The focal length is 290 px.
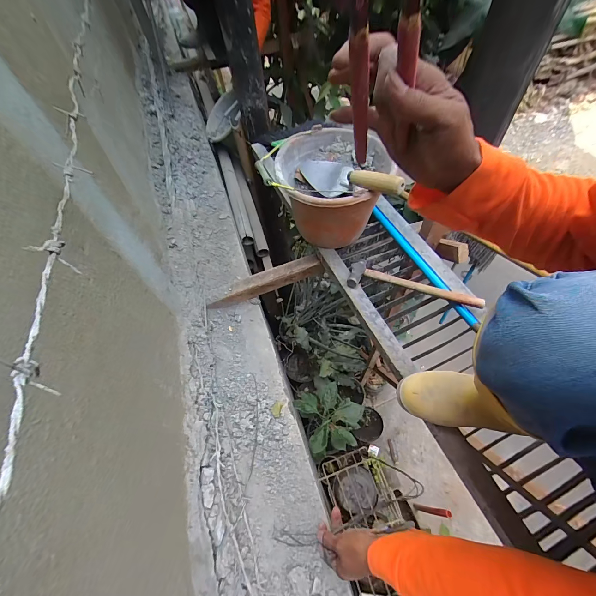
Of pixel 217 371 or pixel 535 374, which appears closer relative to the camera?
pixel 535 374

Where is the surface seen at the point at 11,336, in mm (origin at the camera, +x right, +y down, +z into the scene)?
(-221, 30, 234)

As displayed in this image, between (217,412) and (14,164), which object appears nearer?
(14,164)

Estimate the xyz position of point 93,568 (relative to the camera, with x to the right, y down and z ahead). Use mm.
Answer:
(-163, 217, 234)

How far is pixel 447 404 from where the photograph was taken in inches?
19.76

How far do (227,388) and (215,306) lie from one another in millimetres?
231

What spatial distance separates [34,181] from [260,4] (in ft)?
4.77

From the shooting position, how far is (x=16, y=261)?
0.853 ft

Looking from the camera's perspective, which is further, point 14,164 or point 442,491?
point 442,491

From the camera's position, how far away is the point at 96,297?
0.37m

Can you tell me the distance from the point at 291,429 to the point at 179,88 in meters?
1.63

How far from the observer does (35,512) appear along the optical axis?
0.20 metres

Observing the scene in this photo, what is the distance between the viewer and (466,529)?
6.159 feet

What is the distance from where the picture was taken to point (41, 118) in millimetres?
377

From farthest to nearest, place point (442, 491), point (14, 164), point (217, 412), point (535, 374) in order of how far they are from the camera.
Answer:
point (442, 491)
point (217, 412)
point (14, 164)
point (535, 374)

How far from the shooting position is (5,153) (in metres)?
0.29

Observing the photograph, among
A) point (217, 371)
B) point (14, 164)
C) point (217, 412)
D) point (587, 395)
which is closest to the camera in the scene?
point (587, 395)

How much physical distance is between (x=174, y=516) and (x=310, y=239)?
619 mm

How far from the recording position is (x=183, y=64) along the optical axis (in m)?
1.55

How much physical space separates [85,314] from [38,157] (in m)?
0.18

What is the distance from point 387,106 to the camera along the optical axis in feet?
0.77

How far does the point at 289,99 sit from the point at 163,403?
223.9 centimetres

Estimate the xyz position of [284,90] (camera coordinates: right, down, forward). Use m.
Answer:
(-0.086, -1.405, 2.003)
